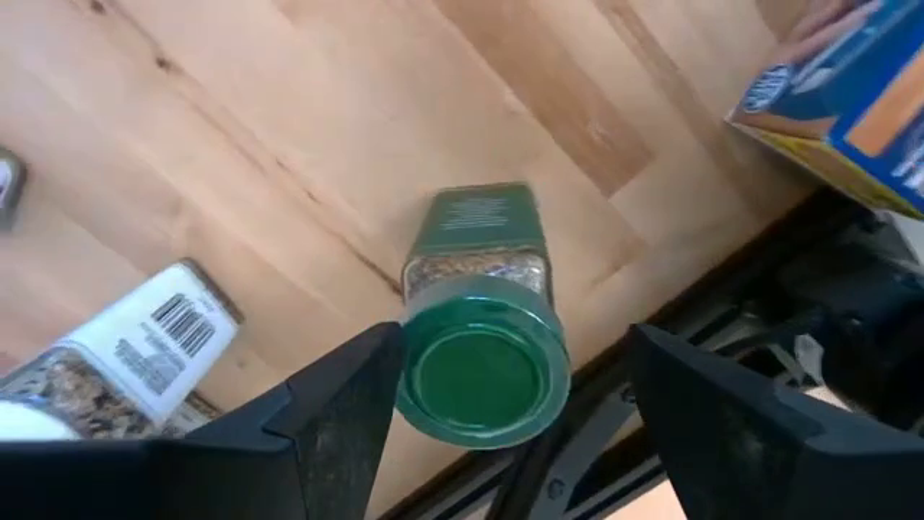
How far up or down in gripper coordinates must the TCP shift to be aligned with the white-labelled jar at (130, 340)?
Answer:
The gripper should go 1.1 in down.
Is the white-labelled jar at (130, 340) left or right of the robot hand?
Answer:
Left, that's it.
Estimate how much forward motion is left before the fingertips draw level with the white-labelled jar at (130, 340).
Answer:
Something like 1.9 in.
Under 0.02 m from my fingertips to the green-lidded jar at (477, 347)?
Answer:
yes
